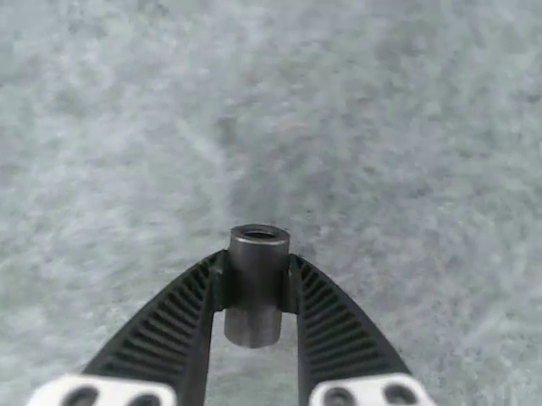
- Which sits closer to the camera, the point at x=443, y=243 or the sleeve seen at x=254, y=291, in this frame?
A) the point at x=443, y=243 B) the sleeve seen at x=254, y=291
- B
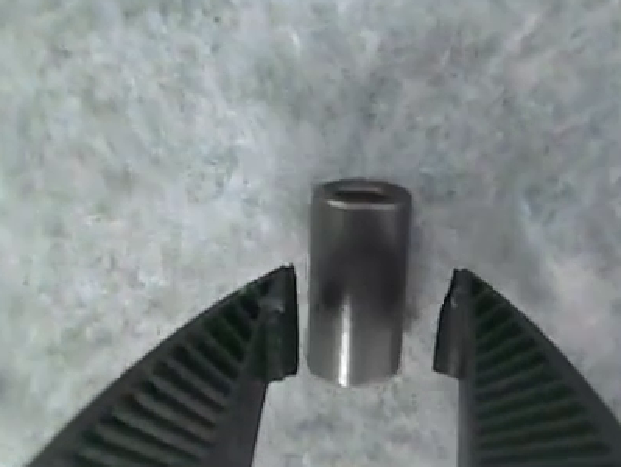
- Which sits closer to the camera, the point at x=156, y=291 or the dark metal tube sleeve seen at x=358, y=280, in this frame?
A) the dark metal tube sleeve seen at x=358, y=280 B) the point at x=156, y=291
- A
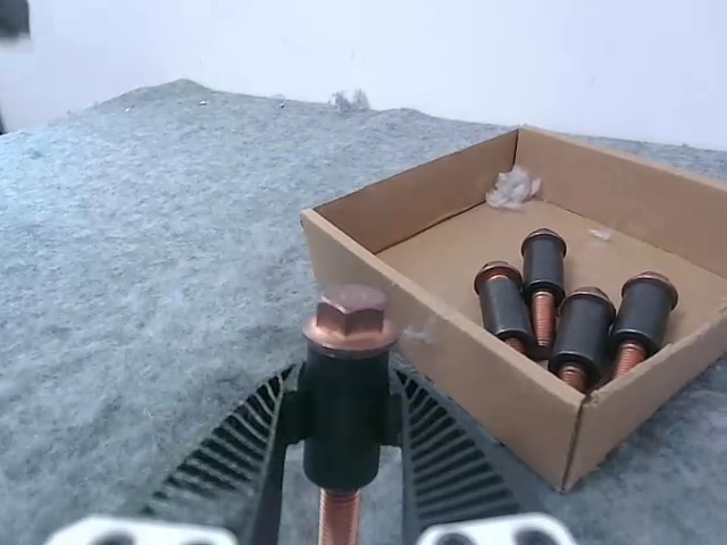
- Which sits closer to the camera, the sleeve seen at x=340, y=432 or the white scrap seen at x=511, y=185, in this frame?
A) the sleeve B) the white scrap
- A
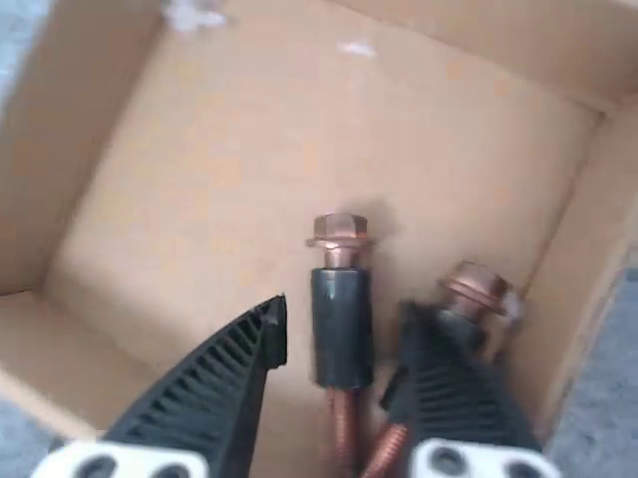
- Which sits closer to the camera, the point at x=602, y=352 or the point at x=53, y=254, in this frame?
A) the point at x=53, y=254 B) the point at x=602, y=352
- B
